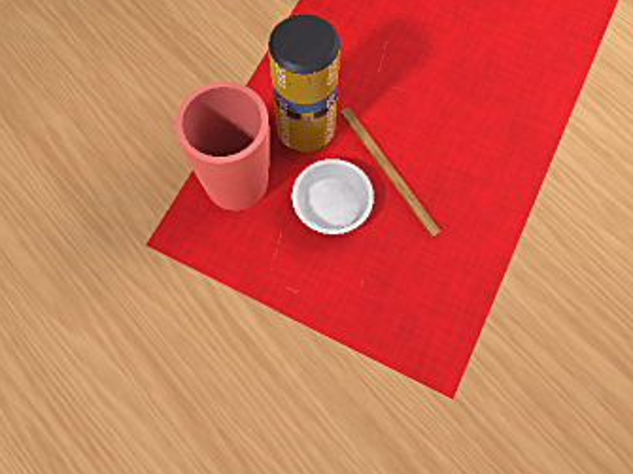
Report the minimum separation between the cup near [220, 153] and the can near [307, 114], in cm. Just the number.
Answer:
2
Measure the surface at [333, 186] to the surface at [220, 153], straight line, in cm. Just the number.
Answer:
10
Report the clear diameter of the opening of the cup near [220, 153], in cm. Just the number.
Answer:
6
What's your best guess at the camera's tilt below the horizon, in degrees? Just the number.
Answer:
70
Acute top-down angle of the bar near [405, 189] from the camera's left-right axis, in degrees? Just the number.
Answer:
58
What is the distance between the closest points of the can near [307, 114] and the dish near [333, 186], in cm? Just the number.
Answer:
2
